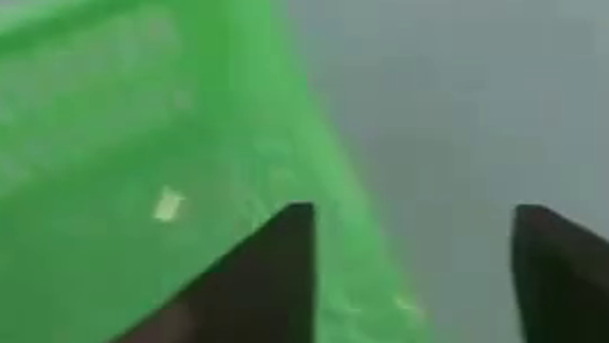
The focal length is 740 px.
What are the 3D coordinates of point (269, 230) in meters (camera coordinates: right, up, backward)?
(-0.004, -0.007, -0.096)

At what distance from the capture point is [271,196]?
159 mm

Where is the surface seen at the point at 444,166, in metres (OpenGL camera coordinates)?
(0.033, 0.001, -0.172)

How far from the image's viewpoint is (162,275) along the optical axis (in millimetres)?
164

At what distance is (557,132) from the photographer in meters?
0.174

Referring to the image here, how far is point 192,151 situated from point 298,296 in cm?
8.6

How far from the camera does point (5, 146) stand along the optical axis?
15.6cm

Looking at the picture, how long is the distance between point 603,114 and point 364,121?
0.193 ft

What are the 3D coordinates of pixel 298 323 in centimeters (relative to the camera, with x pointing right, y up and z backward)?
(0.0, -1.8, -8.8)

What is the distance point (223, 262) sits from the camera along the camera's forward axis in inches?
3.41

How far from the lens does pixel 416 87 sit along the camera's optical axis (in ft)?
0.576

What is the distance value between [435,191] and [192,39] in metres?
0.065

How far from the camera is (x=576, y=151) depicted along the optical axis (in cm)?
17.4

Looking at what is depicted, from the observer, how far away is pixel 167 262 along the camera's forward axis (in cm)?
16.5

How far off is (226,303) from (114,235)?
95 mm

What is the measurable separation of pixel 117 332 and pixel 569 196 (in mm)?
106

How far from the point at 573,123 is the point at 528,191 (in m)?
0.021

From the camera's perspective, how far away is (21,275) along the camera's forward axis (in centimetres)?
16.2
